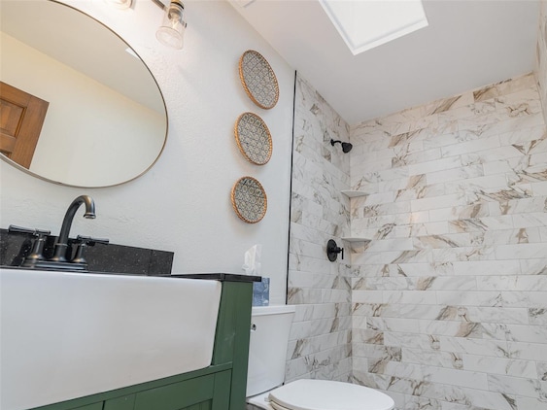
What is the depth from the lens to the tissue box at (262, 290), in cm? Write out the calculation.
Edges: (261, 277), (260, 306)
Actual span across the view ≈ 14.2 cm
Span in the image = √((261 - 260)² + (306 - 277)²) = 29 px
Focal length ≈ 310 px
Distance from the camera = focal length · actual span / span in the image = 310 · 14.2 / 29 = 151.8 cm
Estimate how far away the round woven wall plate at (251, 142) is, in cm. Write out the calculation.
Edges: (241, 113), (265, 164)
Actual span across the view ≈ 31.8 cm
Span in the image = √((265 - 241)² + (164 - 113)²) = 56 px
Distance from the camera = focal length · actual span / span in the image = 310 · 31.8 / 56 = 176.0 cm
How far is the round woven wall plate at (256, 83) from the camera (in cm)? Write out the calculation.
Edges: (244, 51), (272, 108)
Actual span across the view ≈ 37.8 cm
Span in the image = √((272 - 244)² + (108 - 51)²) = 64 px
Distance from the camera = focal length · actual span / span in the image = 310 · 37.8 / 64 = 183.1 cm
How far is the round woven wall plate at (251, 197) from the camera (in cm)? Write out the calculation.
Edges: (248, 176), (248, 223)
Actual span across the view ≈ 25.5 cm
Span in the image = 223 - 176 = 47 px
Distance from the camera = focal length · actual span / span in the image = 310 · 25.5 / 47 = 168.2 cm
